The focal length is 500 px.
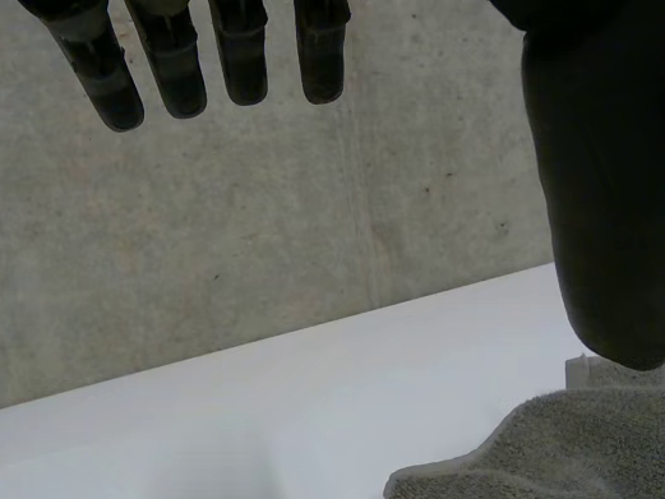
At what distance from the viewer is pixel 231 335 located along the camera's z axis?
674mm

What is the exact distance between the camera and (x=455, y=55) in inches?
26.72

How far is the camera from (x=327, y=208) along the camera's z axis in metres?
0.675

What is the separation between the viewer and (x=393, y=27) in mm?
651

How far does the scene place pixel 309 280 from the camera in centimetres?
68.8

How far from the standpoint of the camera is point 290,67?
0.628m

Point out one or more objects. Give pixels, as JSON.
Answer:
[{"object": "towel", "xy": [590, 486]}]

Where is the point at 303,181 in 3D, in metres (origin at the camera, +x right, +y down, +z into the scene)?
(-0.039, -0.089, 0.660)

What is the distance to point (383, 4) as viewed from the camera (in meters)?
0.642

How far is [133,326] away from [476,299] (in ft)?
1.509

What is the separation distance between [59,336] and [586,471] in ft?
1.937

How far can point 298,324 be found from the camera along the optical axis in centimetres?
69.5

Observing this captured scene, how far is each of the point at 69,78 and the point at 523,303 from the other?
0.617 m

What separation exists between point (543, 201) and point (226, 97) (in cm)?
48.5

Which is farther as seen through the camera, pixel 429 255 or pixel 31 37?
pixel 429 255

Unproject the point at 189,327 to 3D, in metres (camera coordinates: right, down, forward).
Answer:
(-0.188, 0.103, 0.658)
